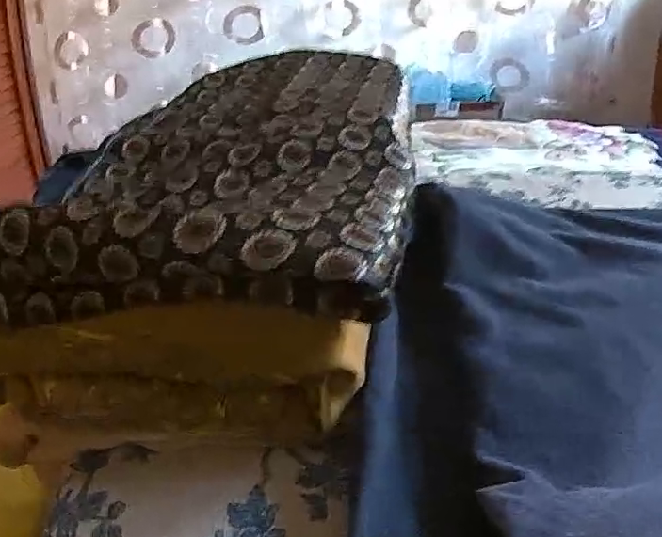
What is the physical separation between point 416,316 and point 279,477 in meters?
0.093

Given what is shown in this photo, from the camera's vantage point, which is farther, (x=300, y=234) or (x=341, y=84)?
(x=341, y=84)

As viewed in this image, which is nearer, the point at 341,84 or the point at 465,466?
the point at 465,466

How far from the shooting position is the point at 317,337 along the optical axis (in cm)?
19.2

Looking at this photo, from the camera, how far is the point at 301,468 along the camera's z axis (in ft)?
0.656

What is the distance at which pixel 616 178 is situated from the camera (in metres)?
0.400

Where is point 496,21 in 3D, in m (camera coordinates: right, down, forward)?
(0.542, -0.945, 1.960)

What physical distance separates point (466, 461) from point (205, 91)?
298mm

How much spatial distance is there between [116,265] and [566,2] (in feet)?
7.185

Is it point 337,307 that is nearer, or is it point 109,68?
point 337,307

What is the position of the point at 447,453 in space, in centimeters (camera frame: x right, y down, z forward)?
(3.8, 6.1, 18.1)

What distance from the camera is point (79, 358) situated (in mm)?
190

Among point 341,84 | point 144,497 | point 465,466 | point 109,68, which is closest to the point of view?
point 465,466

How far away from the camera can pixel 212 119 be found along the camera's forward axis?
324 mm

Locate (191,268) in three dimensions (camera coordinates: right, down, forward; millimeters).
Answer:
(-45, -2, 183)

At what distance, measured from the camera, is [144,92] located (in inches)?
78.26

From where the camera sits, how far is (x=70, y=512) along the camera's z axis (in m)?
0.193

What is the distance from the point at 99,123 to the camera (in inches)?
79.37

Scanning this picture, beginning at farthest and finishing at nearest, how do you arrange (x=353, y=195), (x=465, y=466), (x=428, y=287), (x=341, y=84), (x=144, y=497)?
(x=341, y=84)
(x=428, y=287)
(x=353, y=195)
(x=144, y=497)
(x=465, y=466)

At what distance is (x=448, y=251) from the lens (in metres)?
0.279

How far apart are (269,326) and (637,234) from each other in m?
0.230

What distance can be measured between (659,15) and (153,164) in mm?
2369

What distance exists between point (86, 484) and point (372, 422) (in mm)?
119
